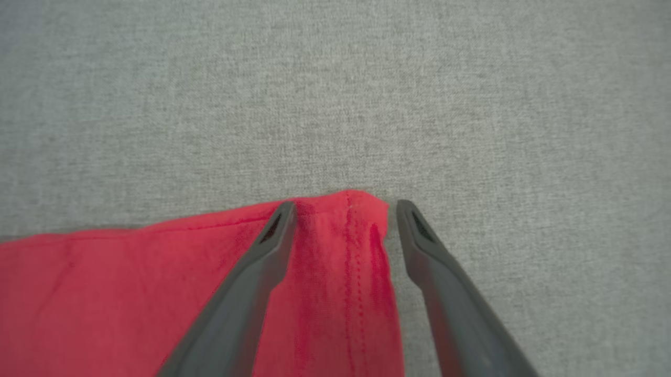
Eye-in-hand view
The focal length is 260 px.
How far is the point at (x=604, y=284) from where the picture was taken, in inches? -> 4.4
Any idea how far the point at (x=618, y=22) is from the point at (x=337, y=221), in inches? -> 7.6
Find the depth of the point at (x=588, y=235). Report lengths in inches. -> 4.4
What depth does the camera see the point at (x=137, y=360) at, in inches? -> 3.6
